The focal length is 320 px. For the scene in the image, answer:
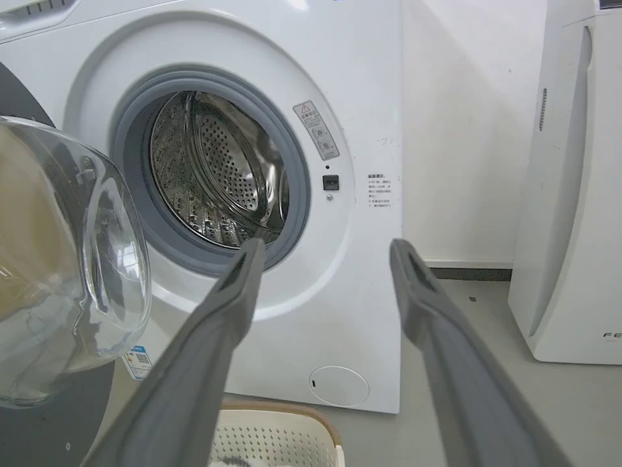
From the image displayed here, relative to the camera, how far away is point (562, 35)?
1.629 feet

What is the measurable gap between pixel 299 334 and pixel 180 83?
1.425 ft

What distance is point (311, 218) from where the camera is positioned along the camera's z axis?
0.482 meters

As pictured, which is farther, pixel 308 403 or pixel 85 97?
pixel 308 403

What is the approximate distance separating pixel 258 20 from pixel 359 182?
0.750 ft

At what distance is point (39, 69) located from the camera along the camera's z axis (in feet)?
1.543

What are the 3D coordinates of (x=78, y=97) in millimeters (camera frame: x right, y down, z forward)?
(-356, -208, 484)

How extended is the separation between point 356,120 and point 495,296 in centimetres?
77.7

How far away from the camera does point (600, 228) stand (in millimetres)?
508

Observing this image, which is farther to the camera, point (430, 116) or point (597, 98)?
point (430, 116)

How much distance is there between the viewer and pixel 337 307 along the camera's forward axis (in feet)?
1.704

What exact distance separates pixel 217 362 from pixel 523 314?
2.810 ft

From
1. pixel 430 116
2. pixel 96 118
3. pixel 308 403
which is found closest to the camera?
pixel 96 118

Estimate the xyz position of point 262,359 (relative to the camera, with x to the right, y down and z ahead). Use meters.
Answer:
(-0.092, 0.241, 0.615)

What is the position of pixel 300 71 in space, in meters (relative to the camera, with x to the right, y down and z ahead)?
(-0.013, -0.203, 0.393)

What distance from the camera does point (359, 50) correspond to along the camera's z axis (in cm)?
35.6

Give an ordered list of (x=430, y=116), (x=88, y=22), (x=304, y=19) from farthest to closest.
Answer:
(x=430, y=116) → (x=88, y=22) → (x=304, y=19)

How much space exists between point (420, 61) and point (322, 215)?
55.1cm

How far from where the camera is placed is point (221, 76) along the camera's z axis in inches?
16.74

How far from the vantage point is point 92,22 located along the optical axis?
42.5 cm

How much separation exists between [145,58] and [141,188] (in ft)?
0.723

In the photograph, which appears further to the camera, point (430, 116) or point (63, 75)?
point (430, 116)

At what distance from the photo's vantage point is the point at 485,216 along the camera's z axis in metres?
0.888
